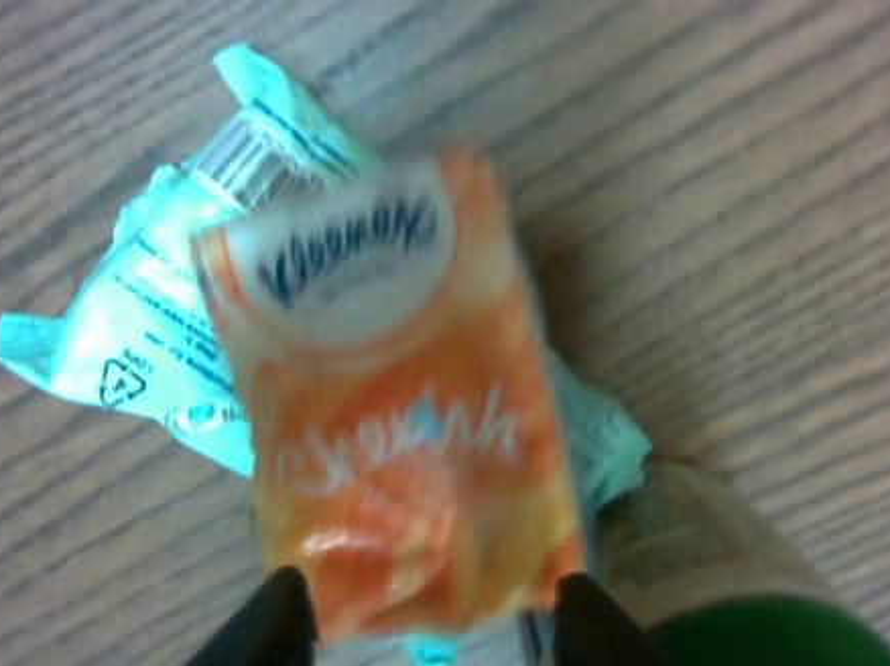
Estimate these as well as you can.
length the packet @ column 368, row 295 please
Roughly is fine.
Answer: I'd put the packet @ column 368, row 295 at 70 mm.
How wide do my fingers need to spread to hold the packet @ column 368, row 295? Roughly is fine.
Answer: That'd be about 46 mm.
